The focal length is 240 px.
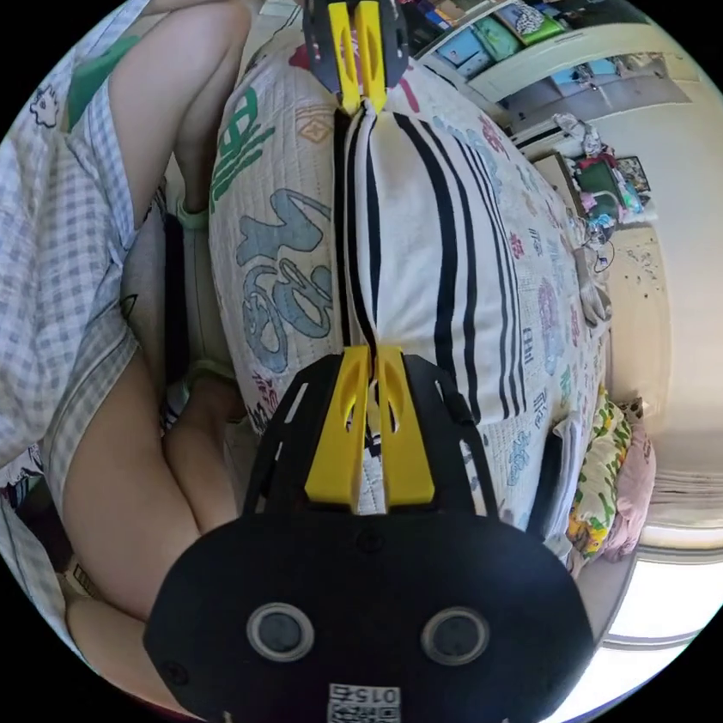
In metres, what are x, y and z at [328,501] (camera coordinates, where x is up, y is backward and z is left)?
(-0.039, -0.060, 0.009)

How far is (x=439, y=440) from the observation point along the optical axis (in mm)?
72

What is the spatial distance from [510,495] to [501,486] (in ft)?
0.177

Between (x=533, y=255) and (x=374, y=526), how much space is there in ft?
1.761

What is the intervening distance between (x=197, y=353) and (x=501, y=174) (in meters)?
0.791

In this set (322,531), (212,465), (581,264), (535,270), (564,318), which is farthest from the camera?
(581,264)

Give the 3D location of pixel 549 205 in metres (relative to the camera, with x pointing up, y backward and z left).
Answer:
(0.522, -0.553, -0.628)

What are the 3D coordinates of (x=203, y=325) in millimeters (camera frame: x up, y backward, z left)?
(85, -520, 392)

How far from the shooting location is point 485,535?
43 millimetres

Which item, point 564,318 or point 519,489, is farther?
point 564,318

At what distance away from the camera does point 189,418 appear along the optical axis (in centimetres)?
34.7

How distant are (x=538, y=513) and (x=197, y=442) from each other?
70.3cm

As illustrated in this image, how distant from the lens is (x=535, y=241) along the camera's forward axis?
15.42 inches

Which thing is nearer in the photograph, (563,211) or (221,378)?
(221,378)

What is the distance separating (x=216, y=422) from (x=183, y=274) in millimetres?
335

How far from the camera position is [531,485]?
388mm

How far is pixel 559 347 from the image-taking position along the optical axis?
1.473ft

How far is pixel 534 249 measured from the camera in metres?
0.383

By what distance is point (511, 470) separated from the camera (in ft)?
1.074

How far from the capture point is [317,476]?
6.5 cm

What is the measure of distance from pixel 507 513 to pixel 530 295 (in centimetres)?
39.7

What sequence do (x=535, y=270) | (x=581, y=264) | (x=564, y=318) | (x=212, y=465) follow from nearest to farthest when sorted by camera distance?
(x=212, y=465) < (x=535, y=270) < (x=564, y=318) < (x=581, y=264)

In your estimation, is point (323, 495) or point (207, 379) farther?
point (207, 379)
